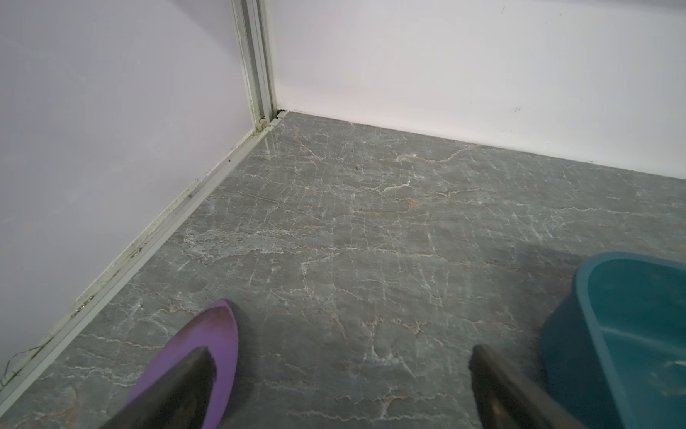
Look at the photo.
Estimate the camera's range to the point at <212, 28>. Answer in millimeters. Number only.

333

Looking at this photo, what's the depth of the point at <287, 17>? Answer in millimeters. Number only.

387

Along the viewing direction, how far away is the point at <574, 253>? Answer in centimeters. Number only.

25.4

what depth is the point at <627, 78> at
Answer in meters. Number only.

0.333

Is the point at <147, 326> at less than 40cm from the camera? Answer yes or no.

Yes.

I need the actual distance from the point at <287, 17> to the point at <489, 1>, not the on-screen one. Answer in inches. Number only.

10.7

